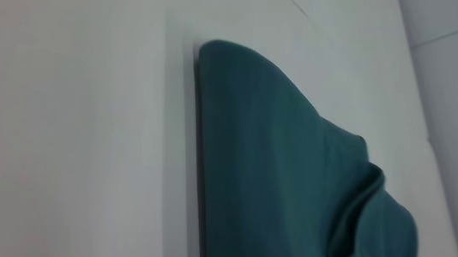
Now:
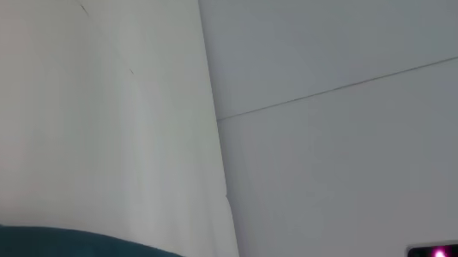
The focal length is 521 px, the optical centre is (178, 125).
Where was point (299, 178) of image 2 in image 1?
out of view
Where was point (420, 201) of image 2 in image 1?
out of view
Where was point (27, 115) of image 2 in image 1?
[172, 95]
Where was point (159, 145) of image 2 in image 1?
[341, 95]
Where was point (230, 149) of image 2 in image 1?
[429, 82]
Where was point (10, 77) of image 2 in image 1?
[146, 51]
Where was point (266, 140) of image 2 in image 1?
out of view
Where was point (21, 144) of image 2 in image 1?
[165, 134]
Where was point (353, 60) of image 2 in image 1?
out of view
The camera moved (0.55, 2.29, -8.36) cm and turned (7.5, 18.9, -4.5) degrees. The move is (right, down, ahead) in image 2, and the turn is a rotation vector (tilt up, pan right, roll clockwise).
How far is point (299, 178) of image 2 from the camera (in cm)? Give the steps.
In image 1: out of view, so can't triangulate
Depth by eye ≈ 98.2 cm
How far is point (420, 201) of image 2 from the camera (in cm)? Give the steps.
In image 1: out of view, so can't triangulate
Depth by eye ≈ 89.8 cm
